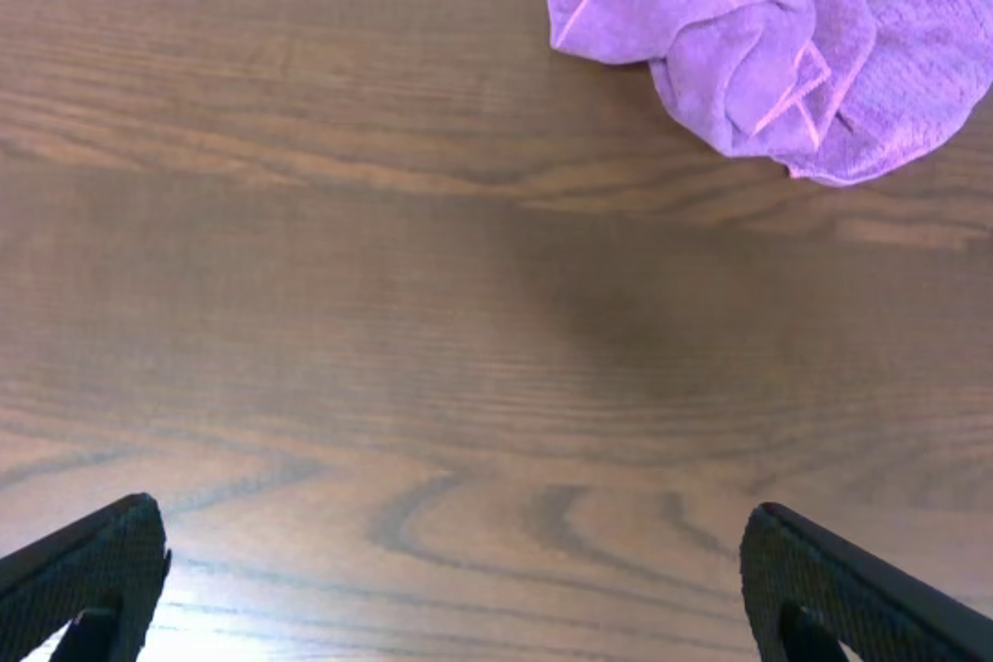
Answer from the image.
Q: Compute the displacement from the fingertips to the purple cloth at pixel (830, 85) in the end-effector frame. (Unit: centimetres) Roughly is fine.
A: right by 26 / up by 5 / forward by 36
